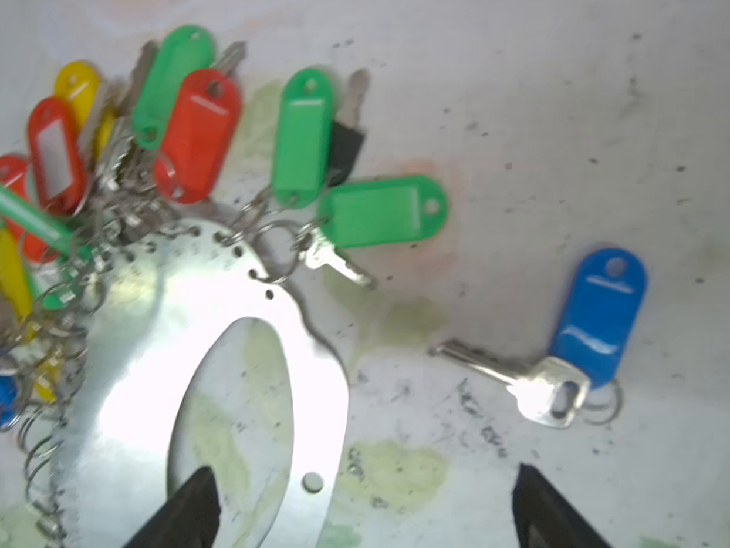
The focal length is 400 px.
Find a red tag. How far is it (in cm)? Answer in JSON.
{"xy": [209, 101], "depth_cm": 14.9}
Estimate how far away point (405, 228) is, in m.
0.145
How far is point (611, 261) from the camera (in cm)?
13.5
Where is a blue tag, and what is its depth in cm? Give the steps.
Position in the image: (608, 287)
Edges: (580, 369), (621, 249)
Apparent size = √((621 − 580)² + (369 − 249)²) = 127 px
Real size ≈ 4.1 cm
Depth = focal length × real size ÷ apparent size = 400 × 4.1 ÷ 127 = 12.9 cm
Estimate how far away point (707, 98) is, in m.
0.130
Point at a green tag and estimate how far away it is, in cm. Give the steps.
Position in the image: (385, 211)
Edges: (323, 217), (447, 205)
Apparent size = √((447 − 323)² + (217 − 205)²) = 125 px
Real size ≈ 4.7 cm
Depth = focal length × real size ÷ apparent size = 400 × 4.7 ÷ 125 = 15.0 cm
